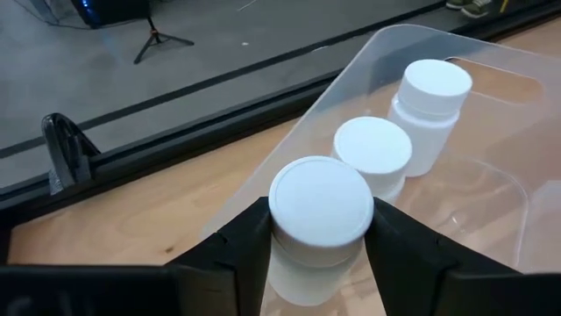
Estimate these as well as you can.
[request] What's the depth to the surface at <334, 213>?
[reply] 0.09 metres or so.
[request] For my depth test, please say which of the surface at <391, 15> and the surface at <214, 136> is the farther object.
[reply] I'd go with the surface at <391, 15>.
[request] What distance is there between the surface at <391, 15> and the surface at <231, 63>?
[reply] The distance is about 1.13 metres.
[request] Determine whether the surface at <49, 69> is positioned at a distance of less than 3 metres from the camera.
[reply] Yep
